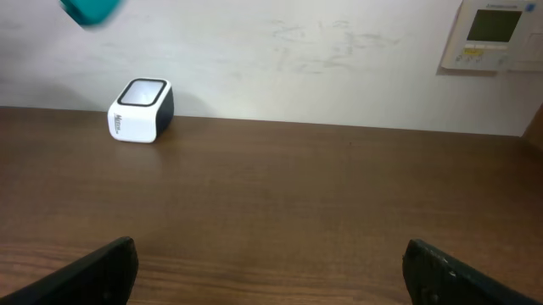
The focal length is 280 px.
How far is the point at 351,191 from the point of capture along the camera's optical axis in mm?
414

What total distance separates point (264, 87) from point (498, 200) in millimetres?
459

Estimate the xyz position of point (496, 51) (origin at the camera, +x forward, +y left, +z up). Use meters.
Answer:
(0.545, -0.456, 0.201)

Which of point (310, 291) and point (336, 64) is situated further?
point (336, 64)

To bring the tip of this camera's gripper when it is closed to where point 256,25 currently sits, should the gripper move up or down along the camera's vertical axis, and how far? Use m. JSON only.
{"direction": "up", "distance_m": 0.282}

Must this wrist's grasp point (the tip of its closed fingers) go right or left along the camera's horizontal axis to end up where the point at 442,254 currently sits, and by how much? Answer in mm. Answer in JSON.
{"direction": "right", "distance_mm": 50}

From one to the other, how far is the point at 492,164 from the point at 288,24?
1.552 ft

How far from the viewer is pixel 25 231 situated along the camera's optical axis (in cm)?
31.5

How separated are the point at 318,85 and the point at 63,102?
586 millimetres

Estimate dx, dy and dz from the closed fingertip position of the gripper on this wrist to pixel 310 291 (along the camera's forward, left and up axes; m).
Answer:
(0.174, -0.040, -0.102)

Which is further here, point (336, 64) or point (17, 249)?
point (336, 64)

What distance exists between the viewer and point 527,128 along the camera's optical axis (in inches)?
24.81

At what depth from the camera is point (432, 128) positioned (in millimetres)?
639

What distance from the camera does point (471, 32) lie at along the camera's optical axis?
529 mm

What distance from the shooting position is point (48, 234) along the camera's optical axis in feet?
1.027

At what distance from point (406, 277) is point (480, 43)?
2.082ft

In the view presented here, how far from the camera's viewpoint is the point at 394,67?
1.875 feet

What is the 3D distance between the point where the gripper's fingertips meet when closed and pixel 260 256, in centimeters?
22.3

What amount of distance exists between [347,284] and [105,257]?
0.849 ft

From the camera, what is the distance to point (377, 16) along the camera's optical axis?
525 millimetres

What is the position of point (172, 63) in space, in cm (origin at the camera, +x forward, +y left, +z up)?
(58.2, 20.4, 18.6)

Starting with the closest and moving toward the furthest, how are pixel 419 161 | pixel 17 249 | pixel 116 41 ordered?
pixel 17 249 < pixel 419 161 < pixel 116 41

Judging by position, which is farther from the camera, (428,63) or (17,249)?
(428,63)

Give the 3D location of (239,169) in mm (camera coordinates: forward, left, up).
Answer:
(452, 48, -30)

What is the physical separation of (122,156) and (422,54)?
607 millimetres

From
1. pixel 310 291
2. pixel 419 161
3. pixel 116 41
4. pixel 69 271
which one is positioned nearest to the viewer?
pixel 69 271

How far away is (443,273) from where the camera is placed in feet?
0.242
